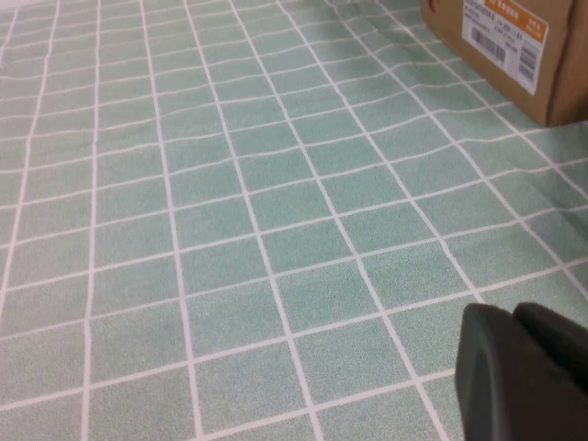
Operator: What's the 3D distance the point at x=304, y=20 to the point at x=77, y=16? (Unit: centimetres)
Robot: About 24.7 cm apart.
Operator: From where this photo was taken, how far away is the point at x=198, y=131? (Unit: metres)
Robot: 0.403 m.
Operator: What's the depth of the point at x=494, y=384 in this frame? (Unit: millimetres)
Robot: 81 mm or so.
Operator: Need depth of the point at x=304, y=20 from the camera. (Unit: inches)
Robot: Maybe 20.8 in.
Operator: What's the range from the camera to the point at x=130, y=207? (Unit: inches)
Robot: Roughly 13.6 in from the viewpoint.
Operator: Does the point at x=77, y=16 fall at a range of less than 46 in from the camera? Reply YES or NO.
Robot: YES.
